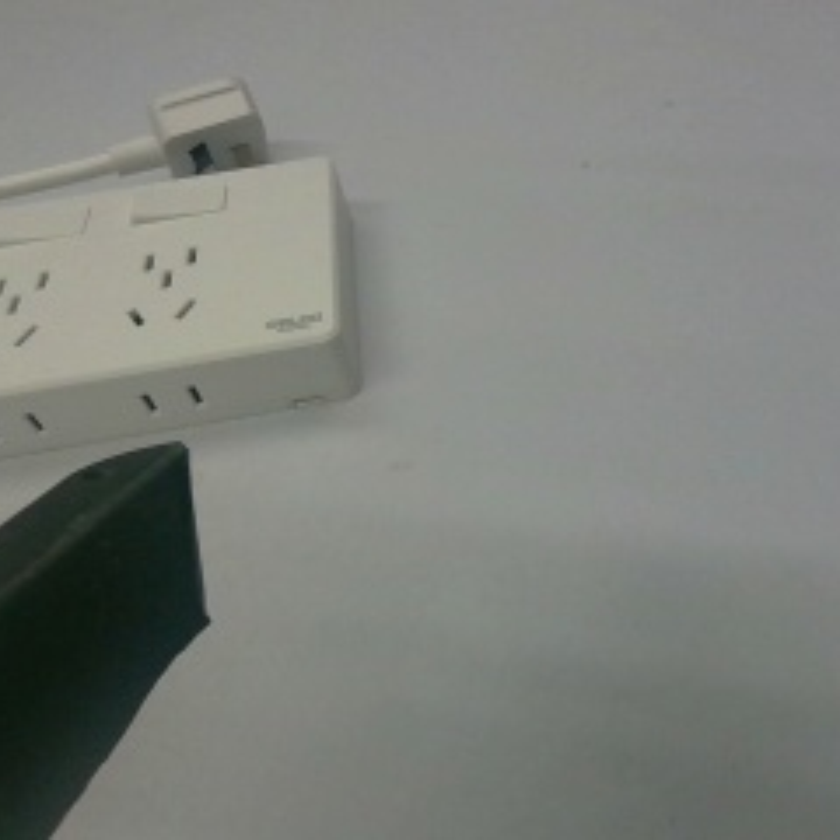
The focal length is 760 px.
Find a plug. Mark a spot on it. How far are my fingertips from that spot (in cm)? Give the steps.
Where the fingertips would meet: at (556, 463), depth ≈ 11.2 cm
Plug: at (204, 117), depth ≈ 26.1 cm
Ahead = object depth − fingertip depth = 26.1 − 11.2 = 14.9 cm
Right of the fingertips ≈ -10.9 cm
Down from the fingertips ≈ -11.1 cm
Straight-line distance = √(ahead² + right² + down²) = √(14.9² + (-10.9)² + (-11.1)²) = 21.5 cm
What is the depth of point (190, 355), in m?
0.201
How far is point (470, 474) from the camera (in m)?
0.202
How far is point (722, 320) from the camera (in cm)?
23.1
